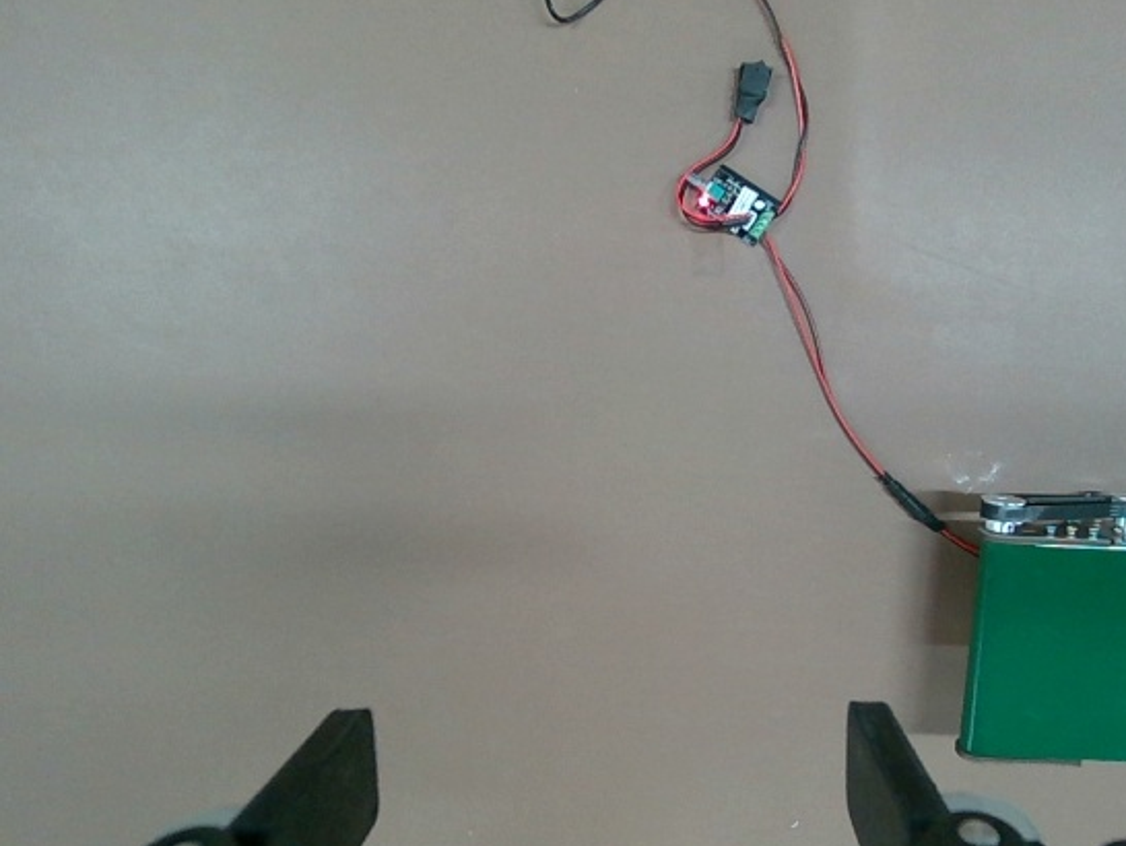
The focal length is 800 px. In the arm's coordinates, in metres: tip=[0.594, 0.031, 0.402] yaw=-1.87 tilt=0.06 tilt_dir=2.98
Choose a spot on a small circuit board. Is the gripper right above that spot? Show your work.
Small circuit board: pixel (726, 197)
Where the gripper would land: (647, 424)
Error right in the picture ≈ 0.057 m
Error up in the picture ≈ 0.156 m
Picture right, in the arm's axes = (cos(yaw), sin(yaw)) = (cos(-1.87), sin(-1.87)) = (-0.295, -0.956)
Picture up, in the arm's axes = (-sin(yaw), cos(yaw)) = (0.956, -0.295)
Move = error right * picture right + error up * picture up = 0.057 * (-0.295, -0.956) + 0.156 * (0.956, -0.295) = (0.132, -0.101) m
New position = tip + move = (0.594, 0.031) + (0.132, -0.101) = (0.726, -0.070) m
Distance to move = sqrt(0.132^2 + (-0.101)^2) = 0.166 m
Lined up (within 0.02 m)? 0.166 >= 0.02, so no
